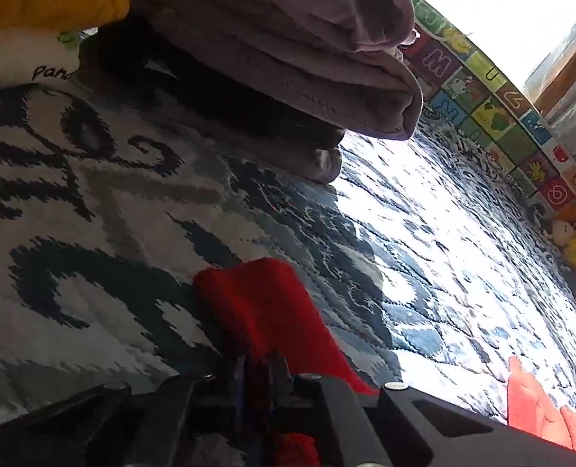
How far from the camera would you say the quilted bed @ (43, 222) is?
=> about 14 cm
Need the farther of pixel (556, 278) and pixel (91, 243) from the camera.
=> pixel (556, 278)
How much distance separates the camera from the red garment @ (269, 312)?
=> about 17 cm
Find the distance between pixel (364, 206) and the camera.
=> about 39 cm
